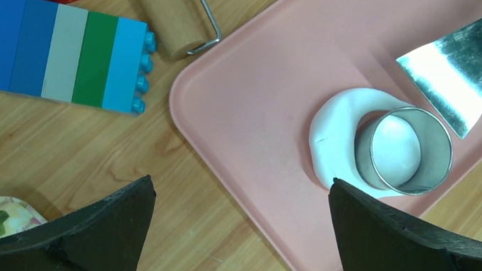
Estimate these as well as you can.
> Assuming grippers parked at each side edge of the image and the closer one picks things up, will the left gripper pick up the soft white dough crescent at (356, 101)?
no
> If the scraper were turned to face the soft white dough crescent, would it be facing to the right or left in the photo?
left
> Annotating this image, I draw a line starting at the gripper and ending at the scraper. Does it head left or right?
right
